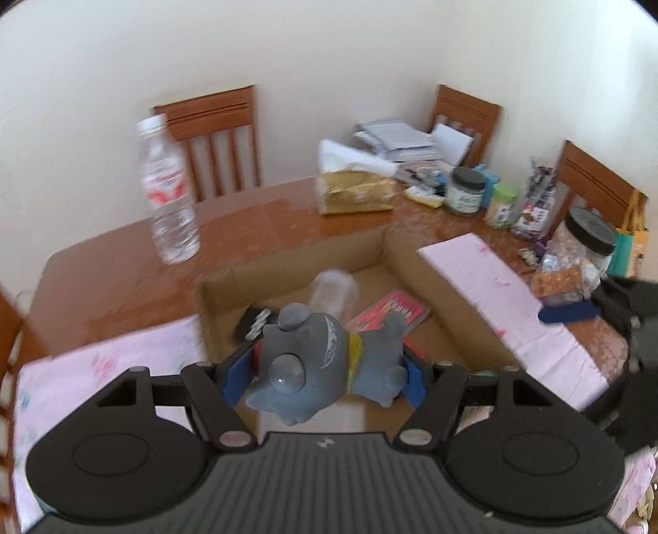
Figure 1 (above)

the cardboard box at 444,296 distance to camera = 12 inches.
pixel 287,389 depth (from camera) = 4 inches.
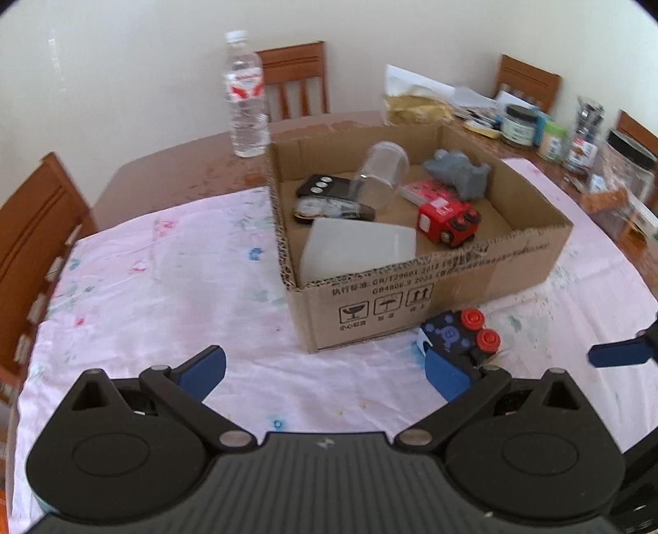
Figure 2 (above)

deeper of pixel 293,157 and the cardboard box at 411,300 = Pixel 293,157.
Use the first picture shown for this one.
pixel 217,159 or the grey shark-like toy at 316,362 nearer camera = The grey shark-like toy at 316,362.
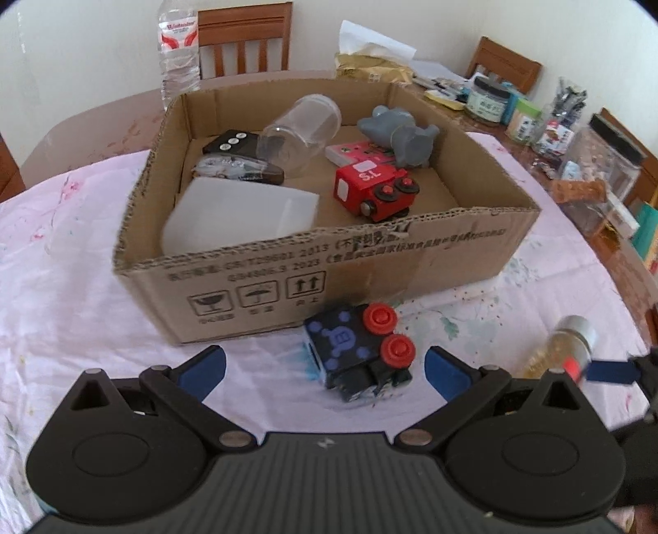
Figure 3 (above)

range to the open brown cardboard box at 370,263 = 6 inches.
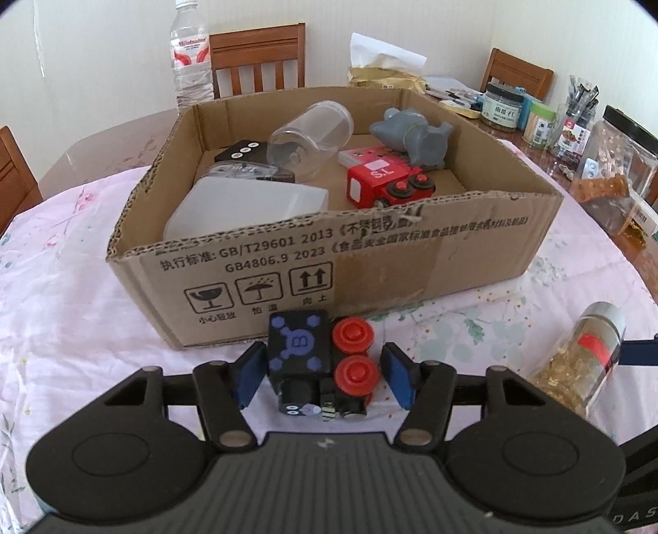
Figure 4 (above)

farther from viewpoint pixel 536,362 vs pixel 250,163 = Pixel 250,163.
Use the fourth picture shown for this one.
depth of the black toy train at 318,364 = 5 inches.
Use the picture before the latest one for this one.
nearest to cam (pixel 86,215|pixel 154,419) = Pixel 154,419.
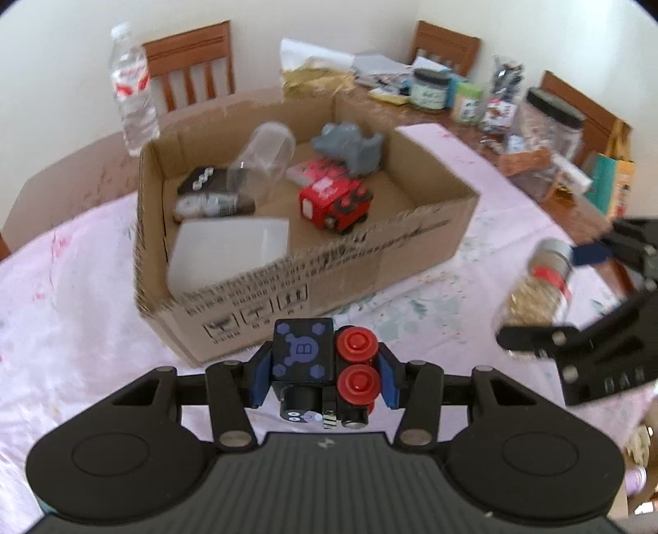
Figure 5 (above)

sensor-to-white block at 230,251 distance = 8 inches.
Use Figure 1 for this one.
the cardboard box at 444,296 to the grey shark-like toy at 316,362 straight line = 9 inches.
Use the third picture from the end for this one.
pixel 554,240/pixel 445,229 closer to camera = Pixel 445,229.
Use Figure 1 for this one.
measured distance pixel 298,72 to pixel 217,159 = 19 inches.
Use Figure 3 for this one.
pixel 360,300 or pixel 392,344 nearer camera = Pixel 392,344.
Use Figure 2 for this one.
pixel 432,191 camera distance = 13 inches.
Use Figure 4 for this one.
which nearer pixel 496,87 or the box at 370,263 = The box at 370,263.
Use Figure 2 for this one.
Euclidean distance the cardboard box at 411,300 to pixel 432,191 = 7 inches.
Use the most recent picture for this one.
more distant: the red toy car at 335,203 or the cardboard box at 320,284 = The red toy car.
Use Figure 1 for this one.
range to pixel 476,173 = 21 inches.
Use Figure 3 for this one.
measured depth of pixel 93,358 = 6 inches.
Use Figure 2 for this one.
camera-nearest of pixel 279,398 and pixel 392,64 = Pixel 279,398.
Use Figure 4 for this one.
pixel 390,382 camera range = 5 inches.
